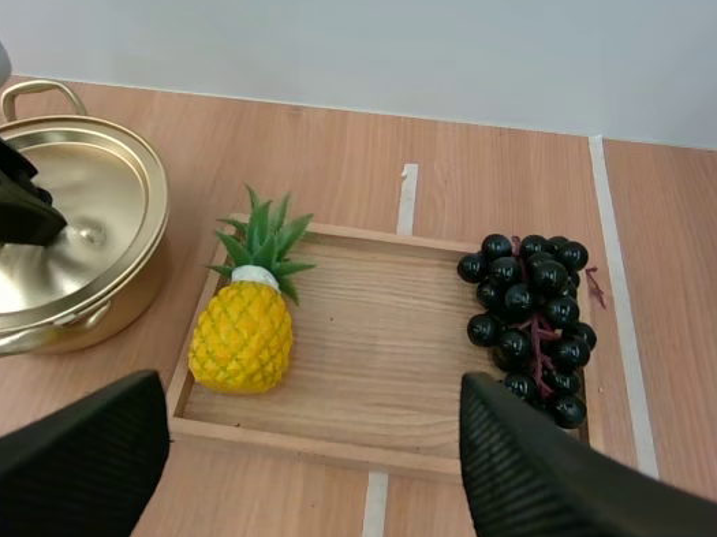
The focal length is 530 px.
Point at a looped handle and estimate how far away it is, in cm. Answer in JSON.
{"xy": [36, 85], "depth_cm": 37.0}
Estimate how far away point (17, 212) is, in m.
0.29
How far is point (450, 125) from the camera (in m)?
0.48
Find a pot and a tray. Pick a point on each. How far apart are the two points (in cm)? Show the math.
Pot: at (66, 294), depth ~ 30.1 cm
Tray: at (366, 396), depth ~ 33.7 cm
Offset across the image ~ 18.4 cm
Depth offset = 33.7 - 30.1 = 3.6 cm
Straight-line distance = sqrt(offset across the image**2 + depth offset**2) = sqrt(18.4**2 + 3.6**2) = 18.7 cm
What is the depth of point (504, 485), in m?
0.09
